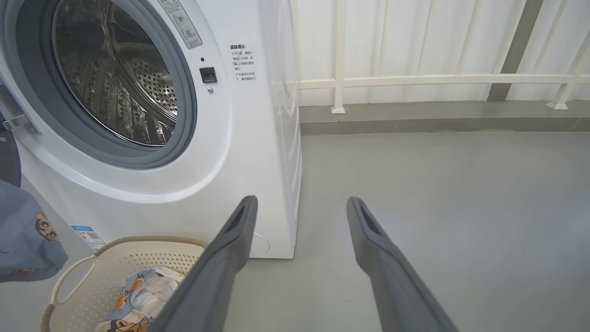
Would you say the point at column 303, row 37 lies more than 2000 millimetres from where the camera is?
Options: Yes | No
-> No
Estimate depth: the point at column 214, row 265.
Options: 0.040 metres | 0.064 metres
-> 0.064 metres
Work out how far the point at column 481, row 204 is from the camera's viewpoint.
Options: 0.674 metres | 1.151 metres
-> 0.674 metres
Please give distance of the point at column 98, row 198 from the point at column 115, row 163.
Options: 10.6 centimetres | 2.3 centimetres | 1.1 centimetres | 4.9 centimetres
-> 10.6 centimetres
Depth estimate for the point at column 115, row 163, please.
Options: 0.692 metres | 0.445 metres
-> 0.445 metres
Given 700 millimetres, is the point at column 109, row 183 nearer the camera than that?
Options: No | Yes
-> Yes
